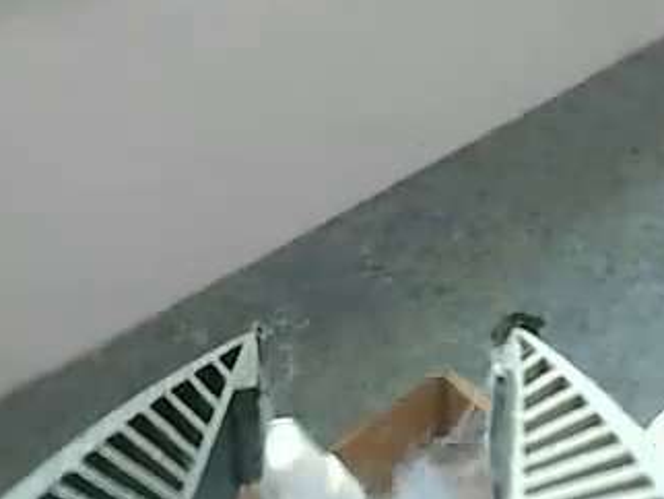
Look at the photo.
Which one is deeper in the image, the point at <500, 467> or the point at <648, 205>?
point at <648, 205>
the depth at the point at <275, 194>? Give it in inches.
21.5
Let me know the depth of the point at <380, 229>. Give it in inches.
22.1
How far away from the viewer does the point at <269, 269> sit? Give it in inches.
21.9
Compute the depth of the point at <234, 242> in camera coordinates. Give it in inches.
21.7
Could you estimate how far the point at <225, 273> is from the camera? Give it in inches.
22.0
